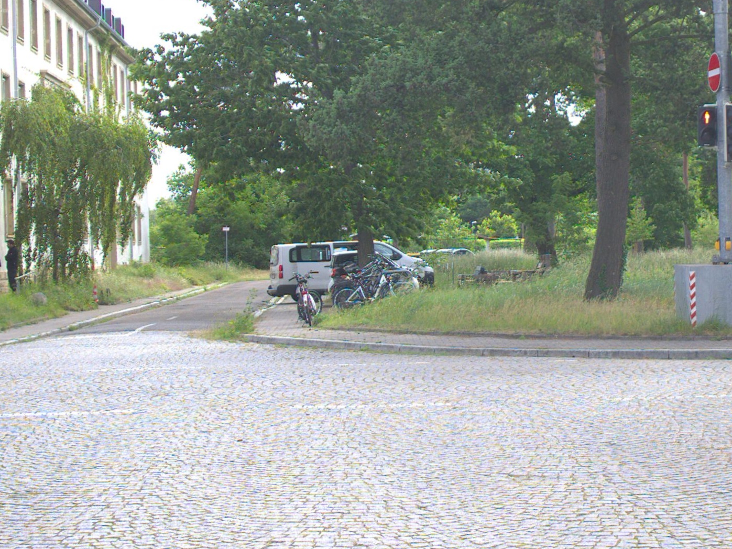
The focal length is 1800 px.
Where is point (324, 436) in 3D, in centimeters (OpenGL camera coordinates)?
(-33, -130, -1456)

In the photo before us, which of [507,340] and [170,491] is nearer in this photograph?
[170,491]

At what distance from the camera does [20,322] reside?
39.4 m

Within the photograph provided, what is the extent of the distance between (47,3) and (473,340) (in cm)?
4156

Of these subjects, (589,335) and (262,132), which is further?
(262,132)

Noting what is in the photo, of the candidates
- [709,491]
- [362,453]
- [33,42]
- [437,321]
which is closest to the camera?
[709,491]

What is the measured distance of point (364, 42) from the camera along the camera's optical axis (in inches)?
1760

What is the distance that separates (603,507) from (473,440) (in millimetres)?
3809

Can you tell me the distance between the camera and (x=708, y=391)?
17.8 m

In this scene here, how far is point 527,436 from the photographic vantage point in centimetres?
1431

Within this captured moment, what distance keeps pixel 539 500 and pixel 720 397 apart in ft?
23.1

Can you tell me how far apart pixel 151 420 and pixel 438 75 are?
14904 mm

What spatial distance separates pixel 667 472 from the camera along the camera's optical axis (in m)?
12.0

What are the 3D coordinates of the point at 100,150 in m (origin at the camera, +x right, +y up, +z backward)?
(-8.39, 3.88, -56.87)

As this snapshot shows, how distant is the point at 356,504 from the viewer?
35.2ft

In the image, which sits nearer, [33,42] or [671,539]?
[671,539]

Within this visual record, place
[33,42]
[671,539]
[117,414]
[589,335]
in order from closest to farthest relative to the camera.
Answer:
1. [671,539]
2. [117,414]
3. [589,335]
4. [33,42]

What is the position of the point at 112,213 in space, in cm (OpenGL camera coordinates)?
(-797, 189, -5671)

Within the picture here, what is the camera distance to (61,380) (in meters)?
21.8

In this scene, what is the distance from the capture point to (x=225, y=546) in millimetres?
9228

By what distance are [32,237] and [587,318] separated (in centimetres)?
3619

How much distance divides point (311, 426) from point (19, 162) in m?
44.1

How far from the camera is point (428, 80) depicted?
29958mm
